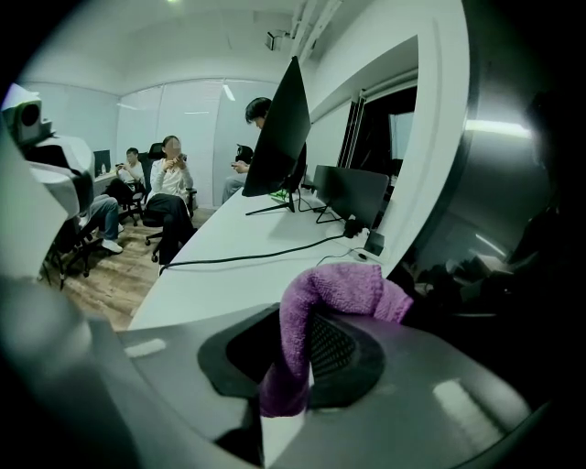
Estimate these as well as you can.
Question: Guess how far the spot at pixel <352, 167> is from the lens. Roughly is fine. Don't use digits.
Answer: one hundred fourteen centimetres

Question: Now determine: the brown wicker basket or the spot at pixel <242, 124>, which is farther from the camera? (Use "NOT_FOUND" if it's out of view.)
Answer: NOT_FOUND

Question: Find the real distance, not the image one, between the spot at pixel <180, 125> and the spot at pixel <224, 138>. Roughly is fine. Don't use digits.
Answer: ninety centimetres

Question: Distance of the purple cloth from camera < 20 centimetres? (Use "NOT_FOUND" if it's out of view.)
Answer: yes

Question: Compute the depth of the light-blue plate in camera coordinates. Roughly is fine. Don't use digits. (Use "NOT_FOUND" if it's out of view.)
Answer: NOT_FOUND

